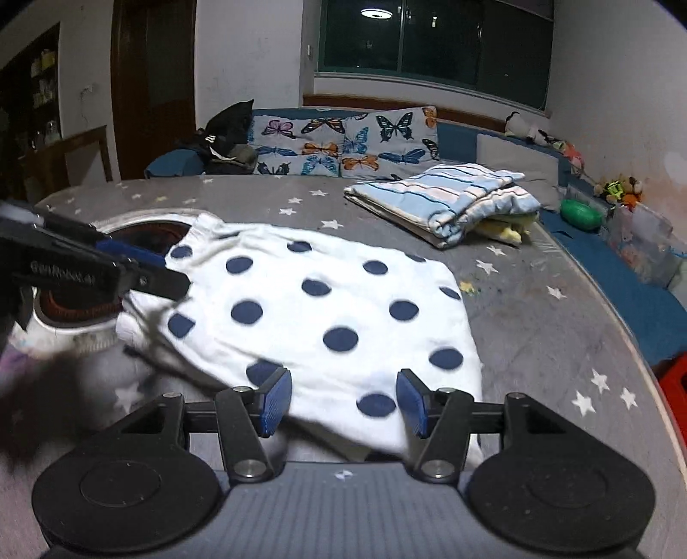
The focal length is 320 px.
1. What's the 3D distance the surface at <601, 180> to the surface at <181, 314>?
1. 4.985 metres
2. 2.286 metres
2
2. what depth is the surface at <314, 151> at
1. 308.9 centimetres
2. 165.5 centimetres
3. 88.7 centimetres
2
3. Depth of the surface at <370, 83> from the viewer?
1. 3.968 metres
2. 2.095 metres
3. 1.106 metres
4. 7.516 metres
2
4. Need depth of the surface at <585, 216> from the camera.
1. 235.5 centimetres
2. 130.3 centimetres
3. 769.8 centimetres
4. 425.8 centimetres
2
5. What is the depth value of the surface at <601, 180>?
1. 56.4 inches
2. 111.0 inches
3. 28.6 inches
1
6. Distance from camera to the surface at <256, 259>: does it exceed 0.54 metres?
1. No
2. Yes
1
